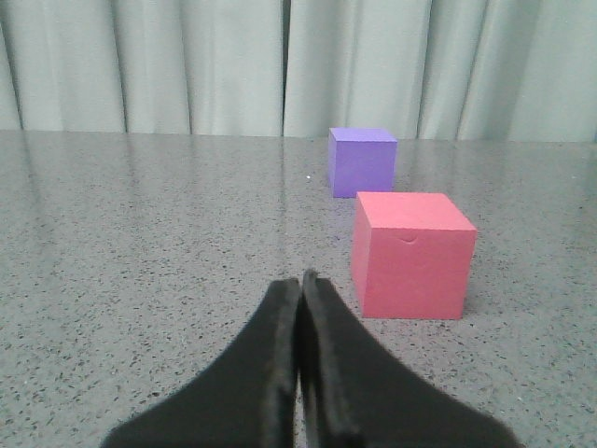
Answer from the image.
> is the spot at pixel 293,91 further away than 300 mm from cam
Yes.
> Check if the spot at pixel 61,56 is closer to camera than the spot at pixel 108,196.
No.
> how far apart the spot at pixel 108,196 and the spot at pixel 110,61
In millimeters, please.
approx 302 mm
> In terms of depth, which comes first from the camera: the spot at pixel 374,276 or the spot at pixel 3,106?
The spot at pixel 374,276 is nearer the lens.
> In this picture, how far from the camera is the spot at pixel 570,226? In millimeters, please.
Depth: 413 mm.
> How far are the spot at pixel 3,106 and the spot at pixel 61,56 from each other? In millimeters, please.
Approximately 123 mm.
> What distance is the spot at pixel 110,61 from the camera at? In millimeters, please.
About 664 mm.
